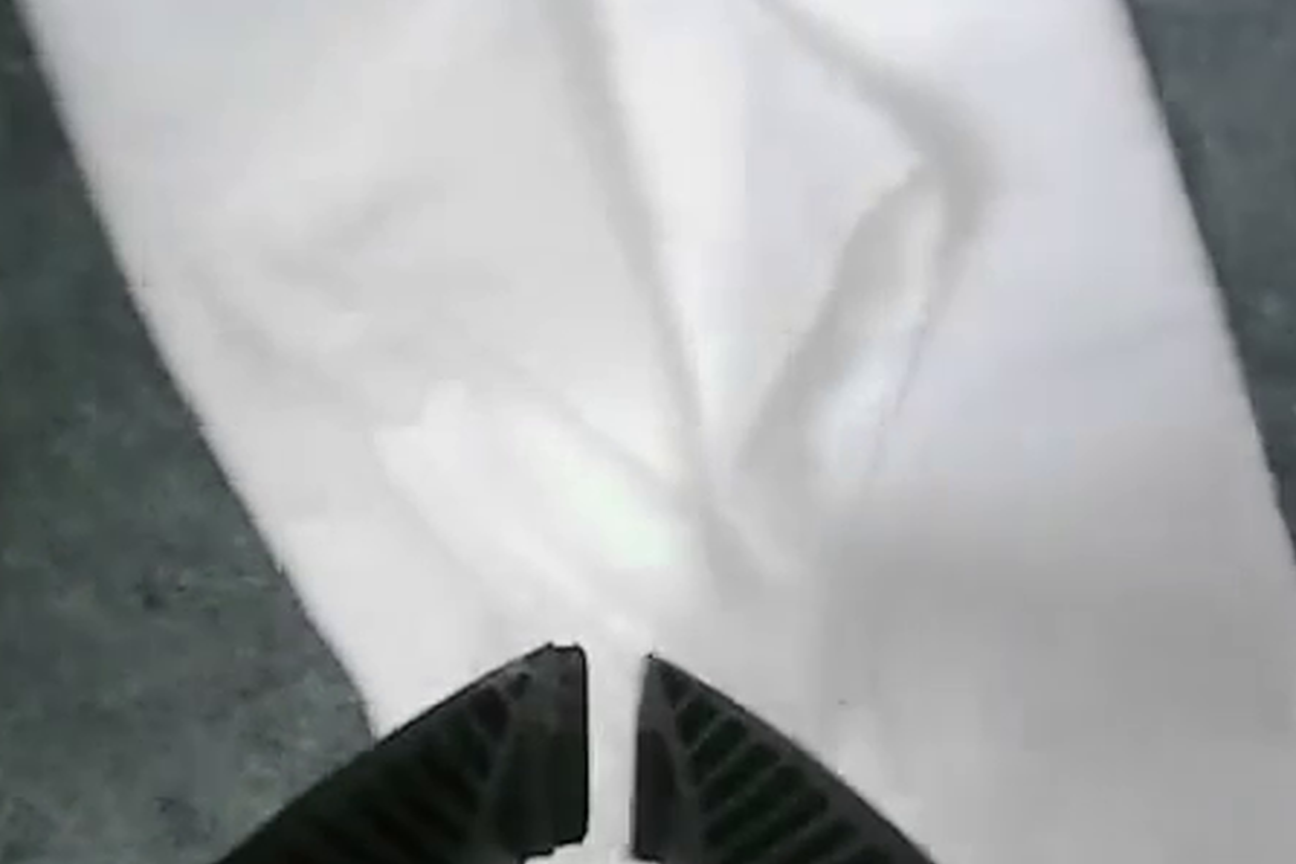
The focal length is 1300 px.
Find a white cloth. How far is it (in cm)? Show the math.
Pixel: (642, 204)
Endpoints: (298, 592), (1219, 310)
Span in the image = √((1219 - 298)² + (592 - 310)²) = 963 px
True span ≈ 13.0 cm
Depth = focal length · true span / span in the image = 1300 · 13.0 / 963 = 17.5 cm
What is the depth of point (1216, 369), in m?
0.173
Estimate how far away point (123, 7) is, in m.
0.152
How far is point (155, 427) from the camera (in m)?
0.175
